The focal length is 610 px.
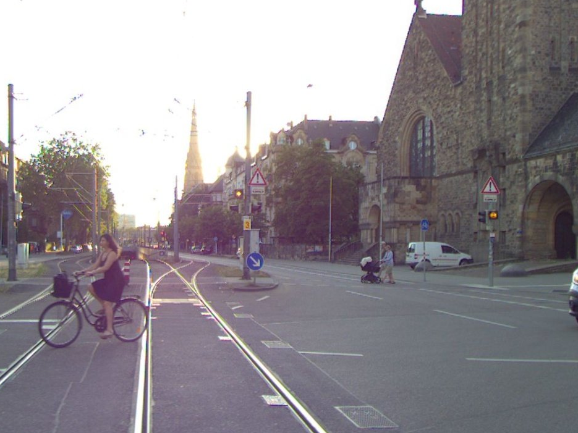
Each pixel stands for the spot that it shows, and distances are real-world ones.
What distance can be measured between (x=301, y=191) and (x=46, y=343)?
182ft

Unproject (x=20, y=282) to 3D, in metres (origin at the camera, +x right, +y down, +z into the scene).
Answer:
(-9.46, 2.24, 20.22)

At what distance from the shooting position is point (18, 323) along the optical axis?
34.3 feet

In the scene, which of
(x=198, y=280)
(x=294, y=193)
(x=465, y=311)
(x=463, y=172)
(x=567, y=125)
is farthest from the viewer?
(x=294, y=193)

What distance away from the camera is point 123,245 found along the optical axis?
9.10 metres

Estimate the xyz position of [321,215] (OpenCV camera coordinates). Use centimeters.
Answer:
(307, -6, 6489)

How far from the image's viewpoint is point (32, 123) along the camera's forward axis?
2233 cm

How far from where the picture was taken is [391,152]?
193 feet

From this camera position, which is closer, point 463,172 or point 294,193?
point 463,172

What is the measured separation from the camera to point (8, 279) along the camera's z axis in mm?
21681

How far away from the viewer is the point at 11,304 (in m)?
13.7

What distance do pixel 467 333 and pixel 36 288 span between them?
43.3ft

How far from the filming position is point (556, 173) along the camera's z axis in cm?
3809

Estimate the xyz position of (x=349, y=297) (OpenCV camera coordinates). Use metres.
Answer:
(1.59, 2.15, 17.15)

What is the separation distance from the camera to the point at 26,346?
831cm

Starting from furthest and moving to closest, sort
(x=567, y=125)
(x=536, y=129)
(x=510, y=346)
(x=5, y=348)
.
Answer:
(x=536, y=129)
(x=567, y=125)
(x=510, y=346)
(x=5, y=348)

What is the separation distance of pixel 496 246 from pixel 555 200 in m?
4.43

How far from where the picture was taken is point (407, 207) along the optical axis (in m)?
50.8

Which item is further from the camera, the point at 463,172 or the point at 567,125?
the point at 463,172

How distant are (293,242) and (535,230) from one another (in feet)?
93.5

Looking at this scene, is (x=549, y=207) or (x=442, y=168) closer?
(x=549, y=207)

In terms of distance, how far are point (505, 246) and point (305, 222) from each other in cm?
2378

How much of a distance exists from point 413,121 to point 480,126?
1137cm
